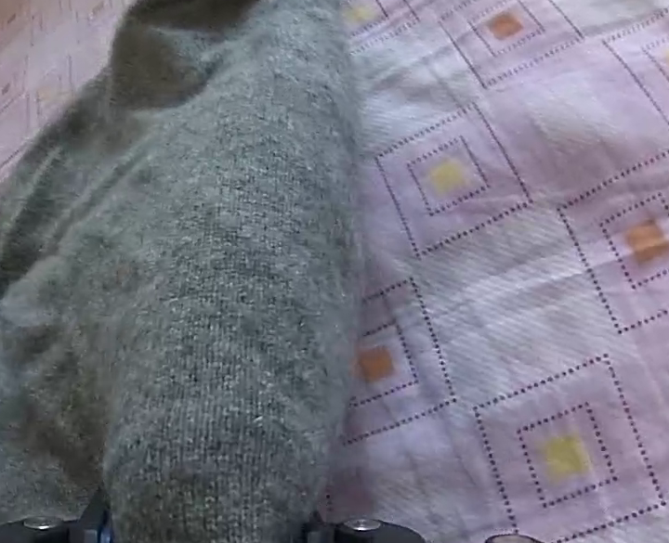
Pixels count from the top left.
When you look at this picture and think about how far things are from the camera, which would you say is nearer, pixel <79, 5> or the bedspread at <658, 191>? The closer one is the bedspread at <658, 191>.
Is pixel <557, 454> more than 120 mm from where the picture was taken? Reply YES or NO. YES.
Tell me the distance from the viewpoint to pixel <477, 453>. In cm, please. I'd estimate 16.5 cm.
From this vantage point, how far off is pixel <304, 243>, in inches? About 5.6 in.
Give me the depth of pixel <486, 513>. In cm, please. Estimated at 15.7 cm.
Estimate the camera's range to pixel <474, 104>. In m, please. Approximately 0.205 m.
